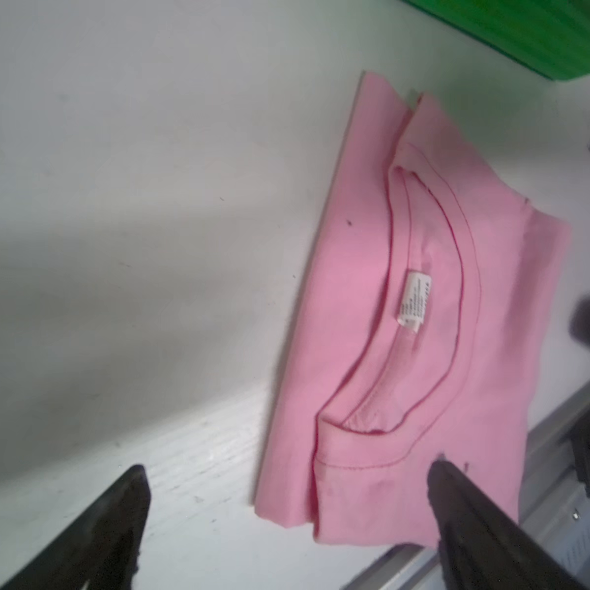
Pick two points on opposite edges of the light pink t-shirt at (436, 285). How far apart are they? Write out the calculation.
True size ~ 27.2 cm
Opposite edges: (378, 543), (468, 144)
Apparent size = sqrt((468 - 378)**2 + (543 - 144)**2) = 409 px
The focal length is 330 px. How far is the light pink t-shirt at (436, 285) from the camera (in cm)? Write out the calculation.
Depth = focal length * true size / apparent size = 330 * 27.2 / 409 = 21.9 cm
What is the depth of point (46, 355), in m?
0.136
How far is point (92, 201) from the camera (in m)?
0.147
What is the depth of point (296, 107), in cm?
20.0
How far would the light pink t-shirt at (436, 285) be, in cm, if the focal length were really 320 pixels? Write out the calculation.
Depth = focal length * true size / apparent size = 320 * 27.2 / 409 = 21.3 cm
